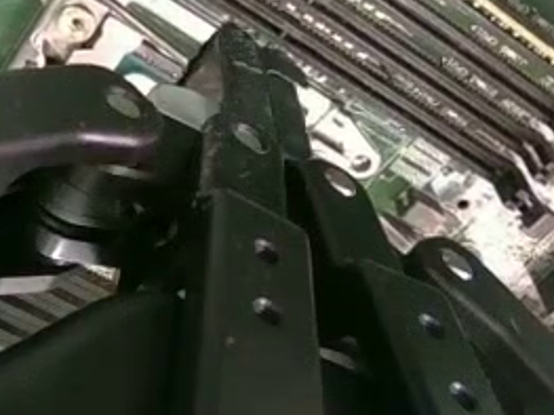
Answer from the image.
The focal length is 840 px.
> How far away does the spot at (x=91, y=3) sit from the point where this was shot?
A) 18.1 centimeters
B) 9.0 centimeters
A) 18.1 centimeters
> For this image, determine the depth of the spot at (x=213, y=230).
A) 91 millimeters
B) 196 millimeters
A) 91 millimeters
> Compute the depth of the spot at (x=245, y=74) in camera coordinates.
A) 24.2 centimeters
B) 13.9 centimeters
B) 13.9 centimeters
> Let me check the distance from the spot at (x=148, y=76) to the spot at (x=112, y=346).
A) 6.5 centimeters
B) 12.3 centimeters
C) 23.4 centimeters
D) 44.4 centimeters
B) 12.3 centimeters
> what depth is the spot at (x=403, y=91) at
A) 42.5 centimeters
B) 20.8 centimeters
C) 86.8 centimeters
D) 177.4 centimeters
B) 20.8 centimeters
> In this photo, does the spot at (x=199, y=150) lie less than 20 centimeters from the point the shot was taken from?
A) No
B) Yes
B) Yes
